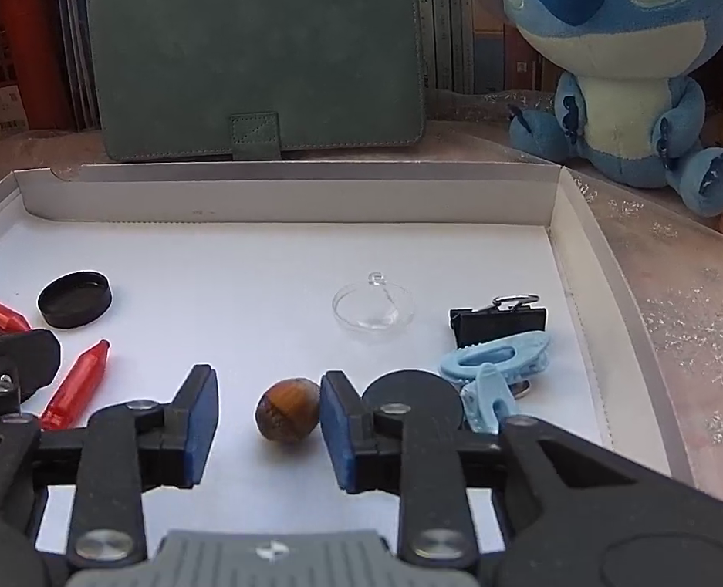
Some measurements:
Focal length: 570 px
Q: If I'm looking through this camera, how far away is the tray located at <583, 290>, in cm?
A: 22.0
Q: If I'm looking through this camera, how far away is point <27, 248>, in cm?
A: 27.0
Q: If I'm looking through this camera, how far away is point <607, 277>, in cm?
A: 20.0
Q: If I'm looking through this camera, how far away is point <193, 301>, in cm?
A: 23.7
